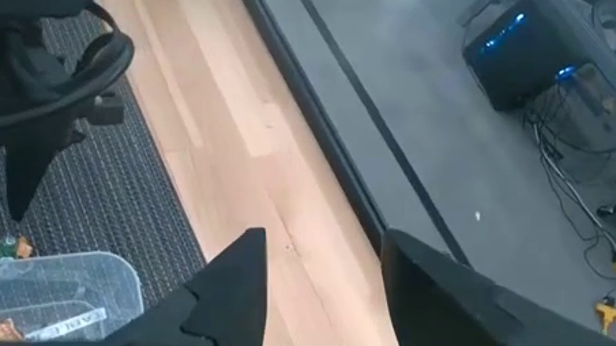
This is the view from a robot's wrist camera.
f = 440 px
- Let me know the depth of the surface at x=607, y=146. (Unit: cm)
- Close to 252.7 cm.
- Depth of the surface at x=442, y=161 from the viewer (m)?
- I'd estimate 2.039 m.
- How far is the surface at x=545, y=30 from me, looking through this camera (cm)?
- The camera is 226.0 cm from the surface at x=545, y=30.
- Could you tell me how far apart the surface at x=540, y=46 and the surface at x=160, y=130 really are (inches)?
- I get 91.6 in.
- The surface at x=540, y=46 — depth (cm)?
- Around 227.9 cm.
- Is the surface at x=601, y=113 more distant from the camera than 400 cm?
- No.
